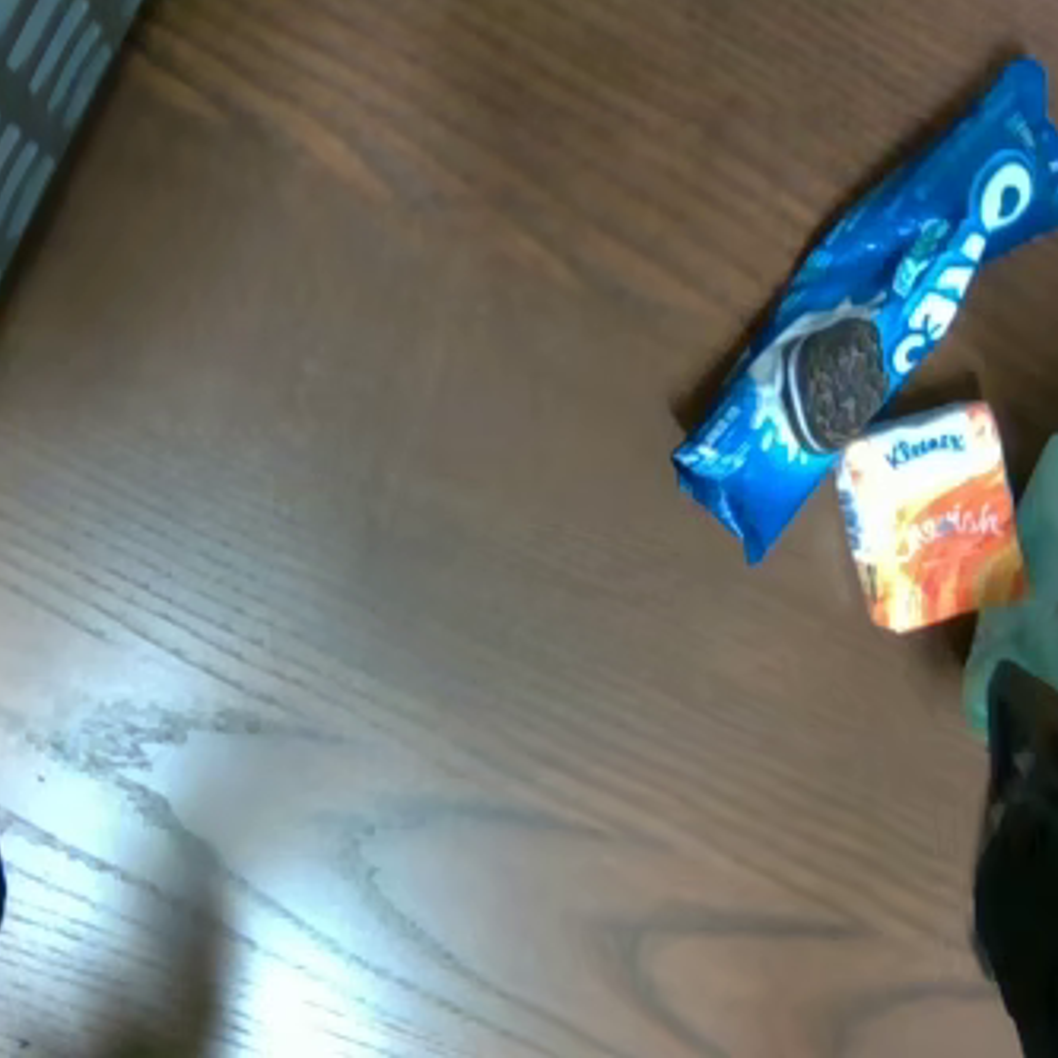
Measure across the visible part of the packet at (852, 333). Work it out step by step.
Actual size ≈ 17.6 cm
Opposite edges: (696, 498), (1049, 128)
Size in the image = √((1049 − 696)² + (498 − 128)²) = 511 px
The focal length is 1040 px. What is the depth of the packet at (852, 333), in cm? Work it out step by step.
Distance from the camera = focal length × actual size ÷ size in the image = 1040 × 17.6 ÷ 511 = 35.8 cm
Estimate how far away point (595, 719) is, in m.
0.38
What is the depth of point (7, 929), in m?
0.36
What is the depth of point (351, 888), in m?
0.38
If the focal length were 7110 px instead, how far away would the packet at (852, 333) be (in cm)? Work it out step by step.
Distance from the camera = focal length × actual size ÷ size in the image = 7110 × 17.6 ÷ 511 = 244.9 cm
